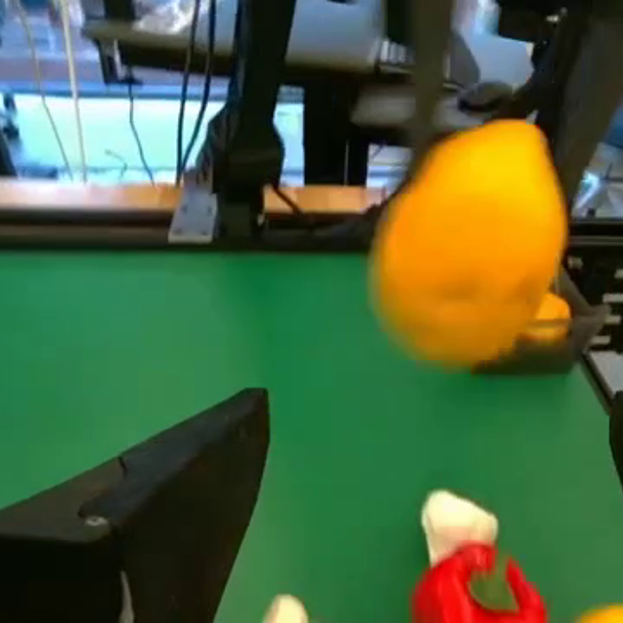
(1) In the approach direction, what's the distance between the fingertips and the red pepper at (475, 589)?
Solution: approximately 157 mm
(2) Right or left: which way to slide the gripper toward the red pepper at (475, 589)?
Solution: right
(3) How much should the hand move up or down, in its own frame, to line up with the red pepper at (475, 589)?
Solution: 206 mm down
